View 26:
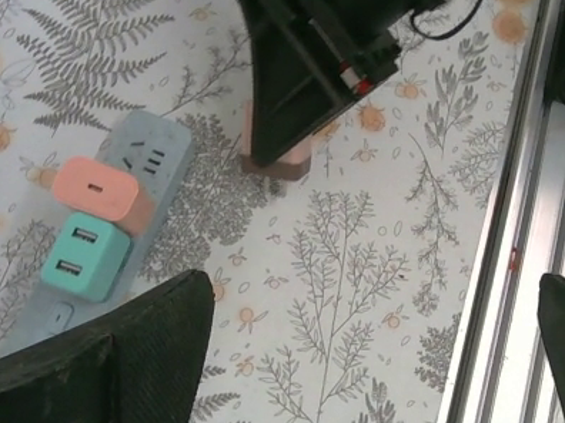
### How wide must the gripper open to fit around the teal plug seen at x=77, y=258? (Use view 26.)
1.6 in

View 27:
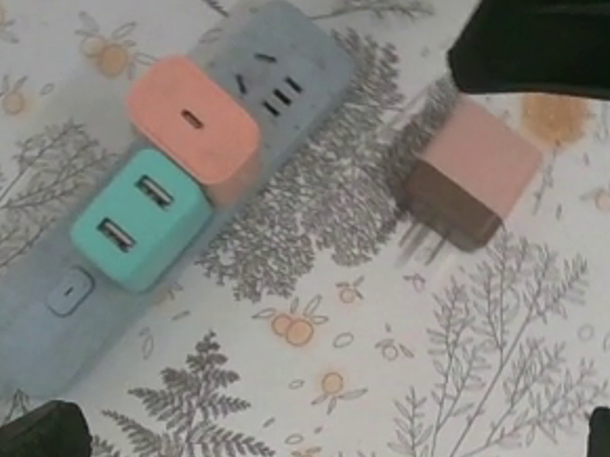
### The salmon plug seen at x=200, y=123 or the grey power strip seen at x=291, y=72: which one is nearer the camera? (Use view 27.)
the salmon plug

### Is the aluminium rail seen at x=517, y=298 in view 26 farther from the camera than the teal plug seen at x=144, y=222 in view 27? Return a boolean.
true

